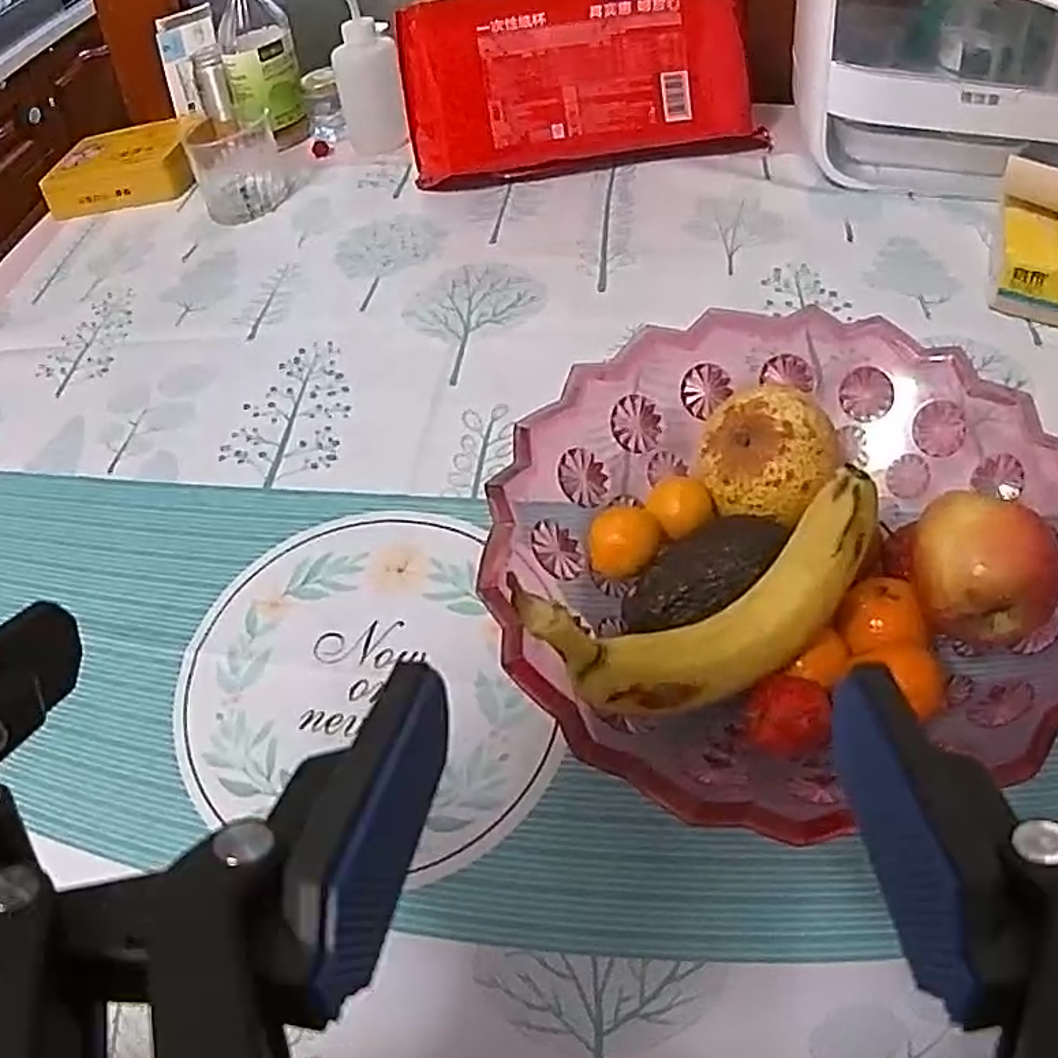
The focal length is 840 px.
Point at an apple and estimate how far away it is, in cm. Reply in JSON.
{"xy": [993, 567], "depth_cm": 30.5}
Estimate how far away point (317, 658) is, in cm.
38.1
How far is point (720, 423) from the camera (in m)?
0.394
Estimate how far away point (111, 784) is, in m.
0.330
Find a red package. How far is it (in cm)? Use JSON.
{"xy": [576, 89], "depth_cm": 62.2}
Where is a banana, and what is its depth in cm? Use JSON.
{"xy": [747, 615], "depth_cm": 31.4}
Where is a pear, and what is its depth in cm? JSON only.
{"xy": [767, 444], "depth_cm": 37.8}
